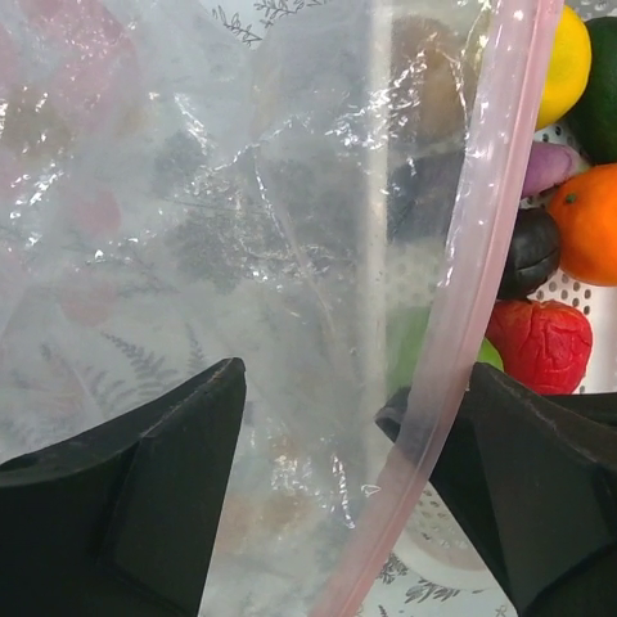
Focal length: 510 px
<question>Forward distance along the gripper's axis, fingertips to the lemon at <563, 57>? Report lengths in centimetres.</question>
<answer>20.1</answer>
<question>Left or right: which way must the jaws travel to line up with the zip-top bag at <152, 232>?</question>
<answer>left</answer>
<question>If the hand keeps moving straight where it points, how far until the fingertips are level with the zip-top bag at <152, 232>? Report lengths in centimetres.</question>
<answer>12.4</answer>
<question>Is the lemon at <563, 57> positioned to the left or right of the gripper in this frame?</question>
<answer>right</answer>
